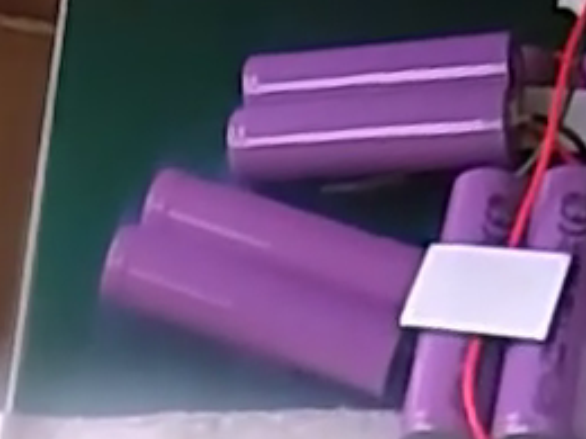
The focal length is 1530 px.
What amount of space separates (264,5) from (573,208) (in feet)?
0.492

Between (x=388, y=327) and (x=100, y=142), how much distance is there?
18.4cm

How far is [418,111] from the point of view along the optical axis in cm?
34.4

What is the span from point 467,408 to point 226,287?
0.063 meters

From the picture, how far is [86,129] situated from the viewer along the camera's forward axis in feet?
1.559

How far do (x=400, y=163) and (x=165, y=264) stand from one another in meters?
0.059

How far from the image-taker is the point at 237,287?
326mm

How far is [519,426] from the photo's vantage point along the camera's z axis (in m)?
0.284

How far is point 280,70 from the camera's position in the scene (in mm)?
363

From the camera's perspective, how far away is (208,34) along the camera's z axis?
1.461 feet

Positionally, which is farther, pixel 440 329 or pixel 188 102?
pixel 188 102

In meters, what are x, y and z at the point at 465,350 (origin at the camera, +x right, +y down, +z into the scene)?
(0.033, 0.025, 0.298)

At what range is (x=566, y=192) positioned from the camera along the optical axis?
0.314 metres

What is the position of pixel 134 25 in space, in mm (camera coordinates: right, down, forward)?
(-47, -57, 448)

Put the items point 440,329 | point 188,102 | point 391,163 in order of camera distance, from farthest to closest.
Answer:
point 188,102 > point 391,163 > point 440,329

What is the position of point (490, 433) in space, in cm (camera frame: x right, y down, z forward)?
(3.7, 4.0, 28.7)

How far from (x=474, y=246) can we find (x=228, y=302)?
0.054m

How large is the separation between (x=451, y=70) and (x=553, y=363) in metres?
0.086

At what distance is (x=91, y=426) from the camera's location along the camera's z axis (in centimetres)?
31.1

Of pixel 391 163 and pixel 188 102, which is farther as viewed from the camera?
pixel 188 102

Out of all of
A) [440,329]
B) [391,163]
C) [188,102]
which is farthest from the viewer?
[188,102]

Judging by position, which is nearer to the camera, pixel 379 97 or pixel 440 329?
pixel 440 329

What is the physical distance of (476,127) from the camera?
0.337 metres
